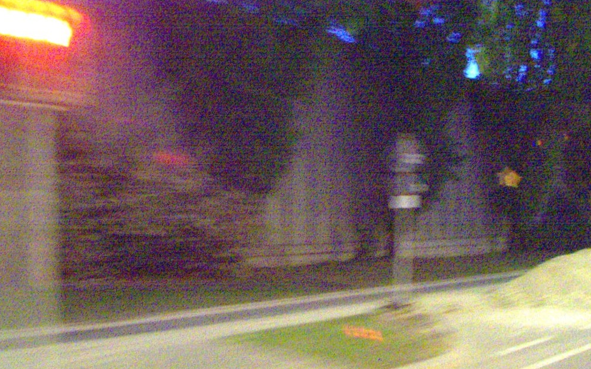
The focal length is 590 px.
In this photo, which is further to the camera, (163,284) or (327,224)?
(327,224)

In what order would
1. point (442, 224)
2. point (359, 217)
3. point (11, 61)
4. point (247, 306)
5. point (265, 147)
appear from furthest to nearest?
1. point (442, 224)
2. point (359, 217)
3. point (265, 147)
4. point (247, 306)
5. point (11, 61)

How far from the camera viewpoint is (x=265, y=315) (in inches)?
375

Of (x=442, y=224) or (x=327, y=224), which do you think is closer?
(x=327, y=224)

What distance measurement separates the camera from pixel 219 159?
639 inches

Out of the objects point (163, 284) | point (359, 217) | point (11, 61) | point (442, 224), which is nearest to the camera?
point (11, 61)

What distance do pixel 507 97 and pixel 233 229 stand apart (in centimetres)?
1743

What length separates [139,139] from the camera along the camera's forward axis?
1315 centimetres

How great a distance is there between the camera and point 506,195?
28.7 m

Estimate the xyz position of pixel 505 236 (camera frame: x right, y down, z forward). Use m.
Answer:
(10.28, 2.51, 30.35)

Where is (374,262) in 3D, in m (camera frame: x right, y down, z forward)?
(2.77, 2.70, 21.47)

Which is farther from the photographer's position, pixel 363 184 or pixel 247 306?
pixel 363 184

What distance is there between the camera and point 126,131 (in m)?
13.9

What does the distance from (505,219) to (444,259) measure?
8.35m

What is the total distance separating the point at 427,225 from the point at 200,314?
17610 mm

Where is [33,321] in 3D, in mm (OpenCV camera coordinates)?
(-3783, 1901, 8096)

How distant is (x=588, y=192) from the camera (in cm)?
3282

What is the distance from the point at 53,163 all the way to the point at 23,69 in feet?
30.3

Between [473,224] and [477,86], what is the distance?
614 cm

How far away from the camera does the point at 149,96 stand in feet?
53.2

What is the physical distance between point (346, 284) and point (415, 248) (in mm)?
11891

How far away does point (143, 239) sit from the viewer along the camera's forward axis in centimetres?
1353

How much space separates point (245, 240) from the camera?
15099 millimetres
